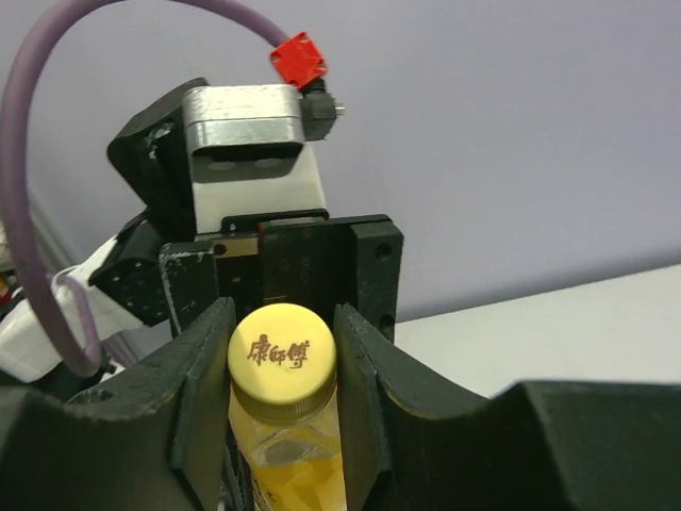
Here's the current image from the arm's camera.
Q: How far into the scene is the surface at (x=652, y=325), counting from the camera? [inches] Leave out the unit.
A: 29.8
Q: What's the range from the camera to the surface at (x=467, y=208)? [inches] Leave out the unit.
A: 27.8
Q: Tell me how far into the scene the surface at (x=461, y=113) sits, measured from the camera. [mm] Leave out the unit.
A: 608
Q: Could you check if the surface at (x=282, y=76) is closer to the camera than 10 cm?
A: Nope.
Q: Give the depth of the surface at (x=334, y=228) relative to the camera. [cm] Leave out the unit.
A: 20.5
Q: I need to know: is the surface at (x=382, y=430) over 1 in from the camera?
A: Yep.
